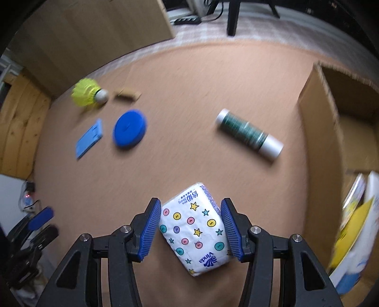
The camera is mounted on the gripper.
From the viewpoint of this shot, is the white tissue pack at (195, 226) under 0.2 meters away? yes
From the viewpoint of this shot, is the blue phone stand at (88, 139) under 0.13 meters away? no
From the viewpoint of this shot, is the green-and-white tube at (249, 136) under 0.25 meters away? yes
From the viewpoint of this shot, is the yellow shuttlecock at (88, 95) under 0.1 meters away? no
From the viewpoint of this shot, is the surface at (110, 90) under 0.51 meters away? yes
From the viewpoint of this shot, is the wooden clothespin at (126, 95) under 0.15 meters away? no
